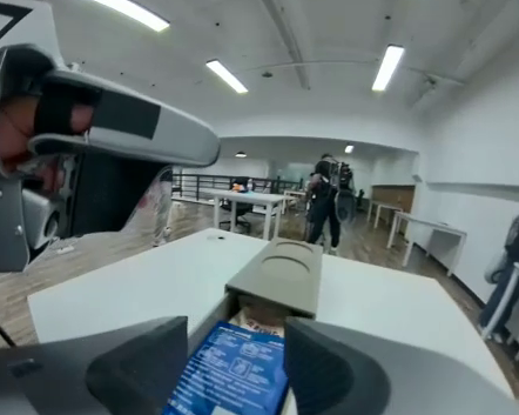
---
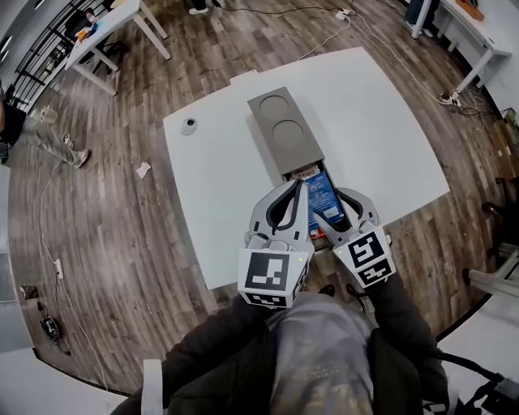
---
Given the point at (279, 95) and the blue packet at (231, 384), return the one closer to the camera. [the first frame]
The blue packet at (231, 384), I think.
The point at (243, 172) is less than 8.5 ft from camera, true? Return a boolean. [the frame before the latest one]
False
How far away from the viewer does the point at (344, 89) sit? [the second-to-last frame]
Around 12.3 ft.
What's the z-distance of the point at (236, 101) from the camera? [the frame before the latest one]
Somewhere near 15.0 ft.
